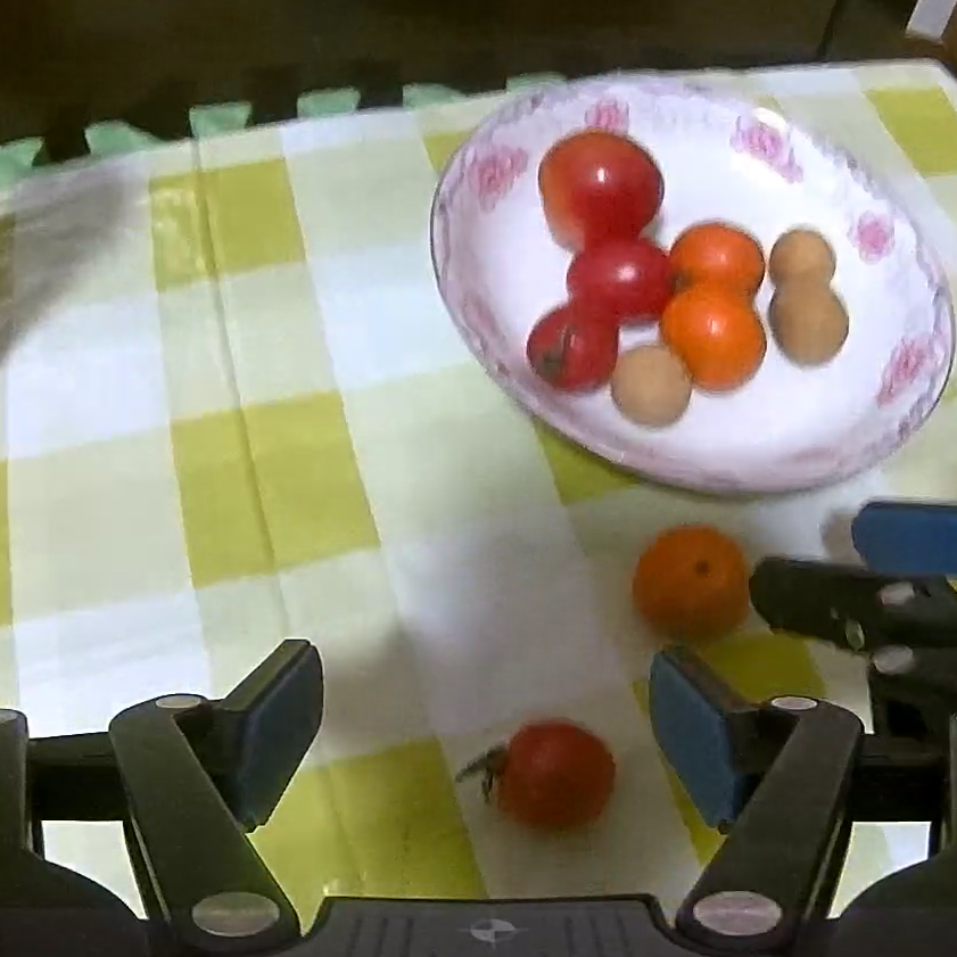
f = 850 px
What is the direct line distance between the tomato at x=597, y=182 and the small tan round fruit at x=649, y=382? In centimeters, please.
7.2
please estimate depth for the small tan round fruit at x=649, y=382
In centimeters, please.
24.6
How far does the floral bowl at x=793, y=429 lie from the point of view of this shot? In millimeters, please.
268
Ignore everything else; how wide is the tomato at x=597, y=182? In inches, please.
1.6
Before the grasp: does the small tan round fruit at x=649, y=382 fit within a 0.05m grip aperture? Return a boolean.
true
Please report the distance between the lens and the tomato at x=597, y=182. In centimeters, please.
26.6
